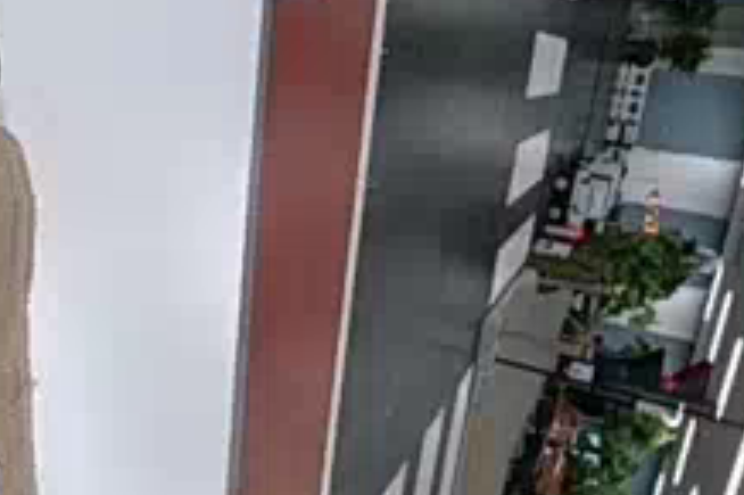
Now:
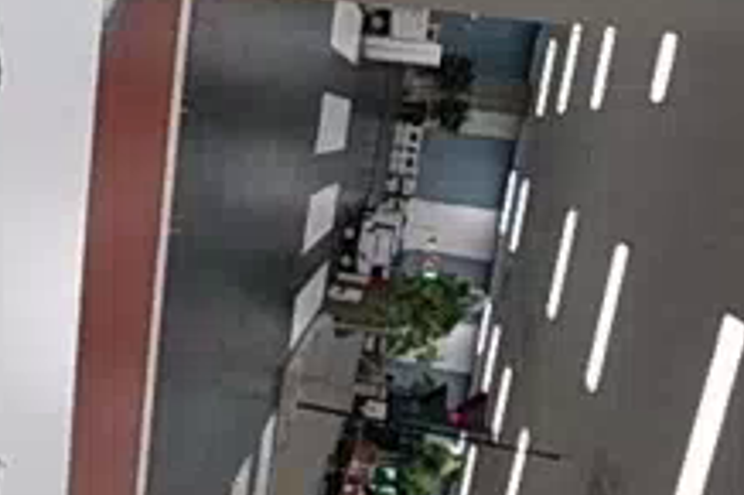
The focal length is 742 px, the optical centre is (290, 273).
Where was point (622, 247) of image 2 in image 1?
out of view
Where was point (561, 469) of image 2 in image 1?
out of view
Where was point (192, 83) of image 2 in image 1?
[393, 26]
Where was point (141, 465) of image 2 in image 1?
[332, 408]
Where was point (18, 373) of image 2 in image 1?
[176, 286]
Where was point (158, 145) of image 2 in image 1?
[356, 89]
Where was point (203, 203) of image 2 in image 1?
[401, 149]
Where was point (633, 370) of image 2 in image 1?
out of view
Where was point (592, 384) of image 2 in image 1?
out of view
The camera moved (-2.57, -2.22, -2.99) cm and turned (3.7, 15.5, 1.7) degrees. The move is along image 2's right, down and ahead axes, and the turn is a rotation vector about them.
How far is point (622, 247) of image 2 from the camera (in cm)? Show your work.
Match in image 1: out of view, so can't triangulate
Estimated depth ≈ 598.8 cm
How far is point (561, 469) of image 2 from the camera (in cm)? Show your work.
Match in image 1: out of view, so can't triangulate
Estimated depth ≈ 674.1 cm
